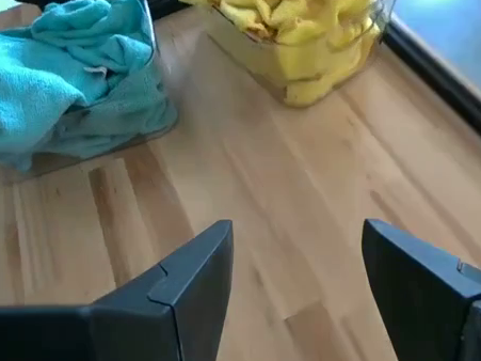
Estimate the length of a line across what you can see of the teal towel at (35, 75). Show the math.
Real size ≈ 13.8 cm
Edge pixels: (21, 29), (60, 151)
Apparent size = sqrt((60 - 21)^2 + (151 - 29)^2) = 128 px
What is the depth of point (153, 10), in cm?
52.7
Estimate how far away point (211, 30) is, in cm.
50.5
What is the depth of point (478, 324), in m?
0.056
